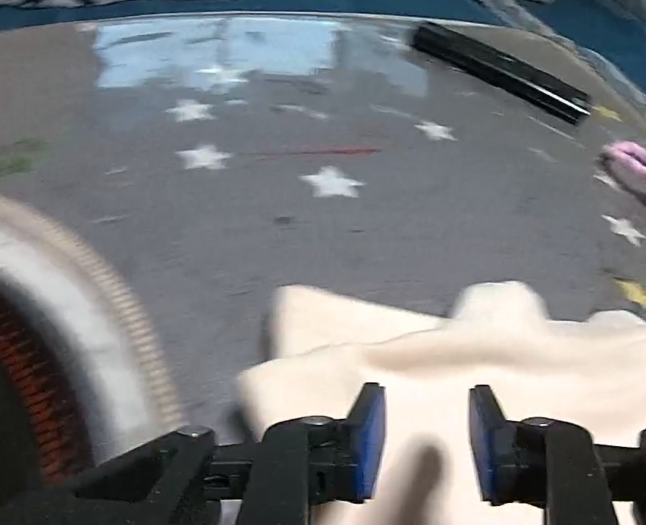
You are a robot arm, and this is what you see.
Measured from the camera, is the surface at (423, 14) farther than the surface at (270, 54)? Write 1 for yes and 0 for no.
1
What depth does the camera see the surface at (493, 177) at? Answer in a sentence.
In this image, the depth of the surface at (493, 177) is roughly 34.1 cm.
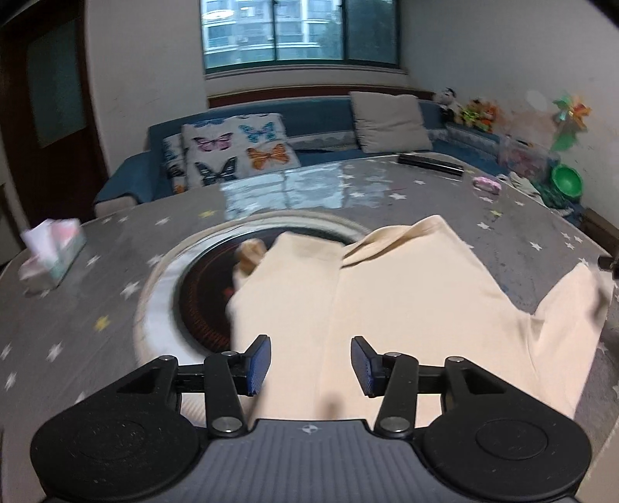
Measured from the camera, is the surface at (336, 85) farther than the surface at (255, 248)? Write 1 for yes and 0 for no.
1
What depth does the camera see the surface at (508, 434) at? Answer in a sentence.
In this image, the depth of the surface at (508, 434) is roughly 4.6 cm.
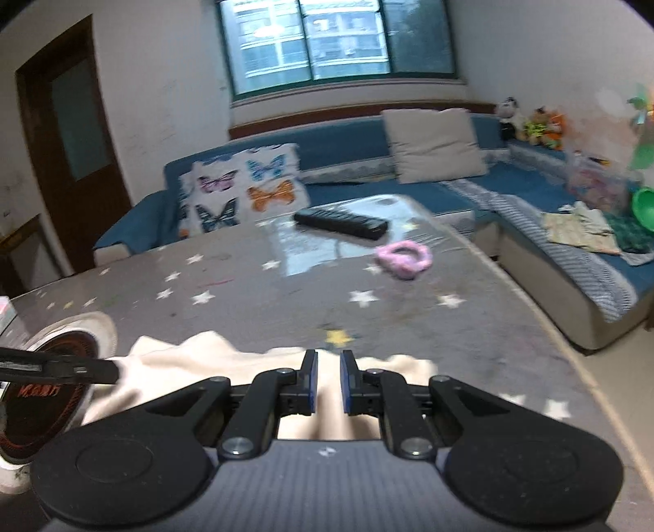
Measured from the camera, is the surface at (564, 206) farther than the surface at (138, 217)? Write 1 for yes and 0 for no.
0
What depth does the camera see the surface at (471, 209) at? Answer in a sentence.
In this image, the depth of the surface at (471, 209) is roughly 124.9 cm.
